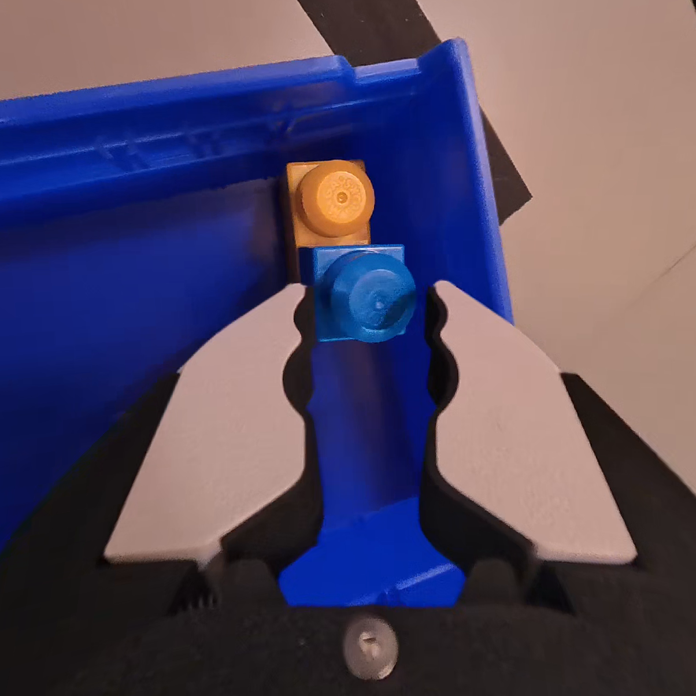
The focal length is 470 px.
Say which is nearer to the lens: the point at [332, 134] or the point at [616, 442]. The point at [616, 442]
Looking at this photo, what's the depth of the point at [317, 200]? Approx. 6.3 in
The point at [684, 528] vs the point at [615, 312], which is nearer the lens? The point at [684, 528]
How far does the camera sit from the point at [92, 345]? Approx. 8.3 in
